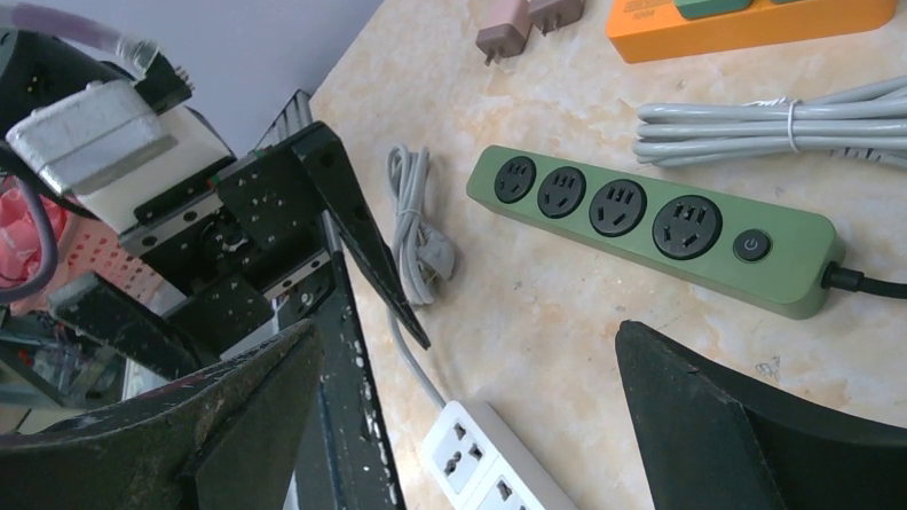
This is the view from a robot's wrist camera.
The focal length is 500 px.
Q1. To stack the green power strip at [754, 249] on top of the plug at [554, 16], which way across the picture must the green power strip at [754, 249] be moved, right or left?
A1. left

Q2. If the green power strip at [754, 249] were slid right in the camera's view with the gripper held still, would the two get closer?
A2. no

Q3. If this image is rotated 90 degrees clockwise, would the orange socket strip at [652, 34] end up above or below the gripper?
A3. below

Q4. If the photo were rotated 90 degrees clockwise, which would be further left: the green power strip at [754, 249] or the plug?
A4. the green power strip

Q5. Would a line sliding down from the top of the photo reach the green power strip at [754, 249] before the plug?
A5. no

